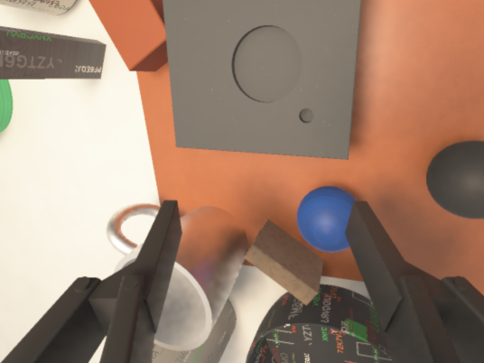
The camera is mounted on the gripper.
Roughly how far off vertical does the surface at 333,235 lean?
79 degrees
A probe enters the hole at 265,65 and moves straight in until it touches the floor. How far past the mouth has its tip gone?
4 mm
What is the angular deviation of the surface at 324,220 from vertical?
67 degrees
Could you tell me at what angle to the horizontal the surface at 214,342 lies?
90 degrees
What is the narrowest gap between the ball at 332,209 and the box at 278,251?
20 mm
